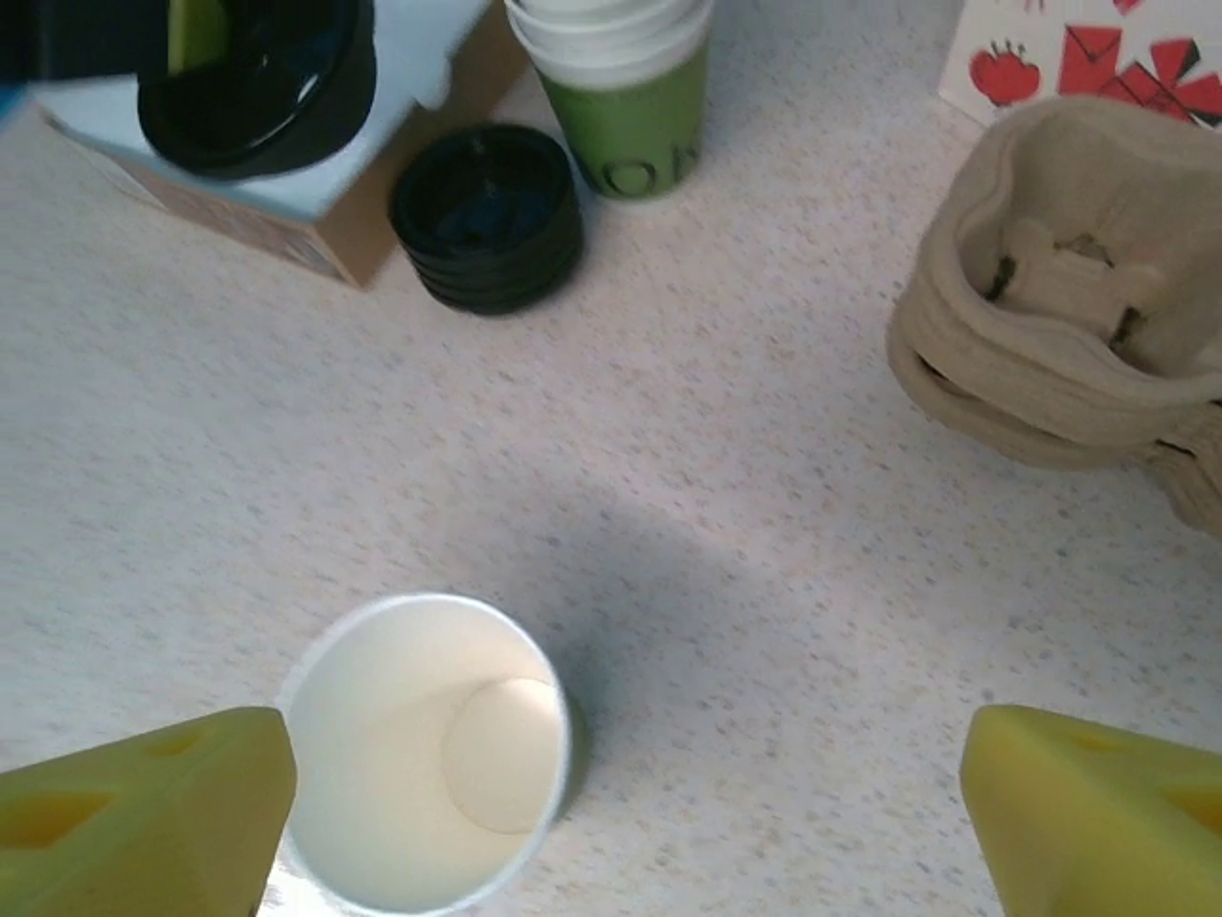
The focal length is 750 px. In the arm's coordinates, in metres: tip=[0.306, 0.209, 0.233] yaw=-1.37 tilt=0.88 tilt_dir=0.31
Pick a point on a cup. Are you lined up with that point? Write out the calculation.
Cup: pixel (440, 734)
Spot straight below the gripper: (702, 778)
Gap right in the image ≈ -0.110 m
Gap up in the image ≈ 0.018 m
Image right, in the arm's axes = (cos(yaw), sin(yaw)) = (cos(-1.37), sin(-1.37)) = (0.199, -0.980)
Image up, in the arm's axes = (-sin(yaw), cos(yaw)) = (0.980, 0.199)
Move = gap right · image right + gap up · image up = -0.110 · (0.199, -0.980) + 0.018 · (0.980, 0.199) = (-0.004, 0.111) m
New position = tip + move = (0.306, 0.209) + (-0.004, 0.111) = (0.302, 0.320) m
Distance to move = √((-0.004)² + 0.111²) = 0.111 m
Lined up (within 0.02 m)? 0.111 ≥ 0.02, so no
